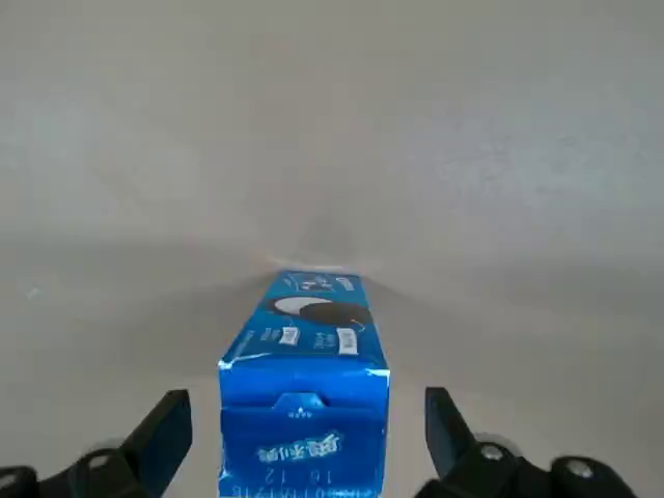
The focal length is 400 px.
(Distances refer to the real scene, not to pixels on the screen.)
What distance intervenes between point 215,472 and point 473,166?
0.32 meters

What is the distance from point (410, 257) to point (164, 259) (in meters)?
0.19

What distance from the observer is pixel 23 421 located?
0.32 metres

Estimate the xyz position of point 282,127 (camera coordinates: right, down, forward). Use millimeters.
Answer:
(-38, -93, 300)

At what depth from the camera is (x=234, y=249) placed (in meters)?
0.31

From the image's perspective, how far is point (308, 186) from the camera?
0.30 meters

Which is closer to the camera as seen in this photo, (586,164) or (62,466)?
(586,164)

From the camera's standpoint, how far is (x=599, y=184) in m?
0.30

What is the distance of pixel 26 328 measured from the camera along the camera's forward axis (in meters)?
0.32

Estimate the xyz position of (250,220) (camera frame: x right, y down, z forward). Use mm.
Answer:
(-63, -23, 307)

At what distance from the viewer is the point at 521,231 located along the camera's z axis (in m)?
0.31

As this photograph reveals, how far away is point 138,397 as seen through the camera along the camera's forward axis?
32.1 cm

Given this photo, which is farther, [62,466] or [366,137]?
[62,466]

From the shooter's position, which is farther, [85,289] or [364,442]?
[85,289]

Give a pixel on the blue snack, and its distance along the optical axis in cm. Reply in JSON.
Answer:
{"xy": [304, 406], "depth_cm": 14.2}

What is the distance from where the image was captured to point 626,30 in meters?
0.29

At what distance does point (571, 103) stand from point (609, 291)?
14.9cm

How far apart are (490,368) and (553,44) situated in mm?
252
